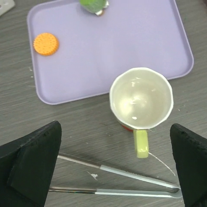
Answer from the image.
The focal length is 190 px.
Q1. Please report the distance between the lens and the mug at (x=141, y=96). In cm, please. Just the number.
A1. 33.7

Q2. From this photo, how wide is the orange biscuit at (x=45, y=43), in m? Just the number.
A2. 0.051

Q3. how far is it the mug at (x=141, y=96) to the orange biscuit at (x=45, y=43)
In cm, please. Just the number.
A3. 21.6

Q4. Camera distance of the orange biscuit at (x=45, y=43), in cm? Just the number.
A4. 37.0

